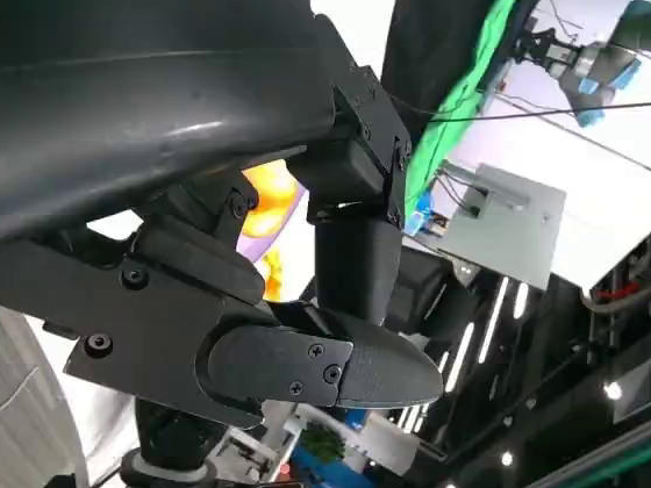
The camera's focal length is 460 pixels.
depth of pixel 614,414 relative to pixel 585,87, how much more
=> 1.85 m
Estimate the camera's range to pixel 360,447.
=> 5.29 m
Tell which is farther away: pixel 578,485 or pixel 330,481.
=> pixel 330,481
Of pixel 594,468 and pixel 517,327, which one is farther from the camera?
=> pixel 517,327
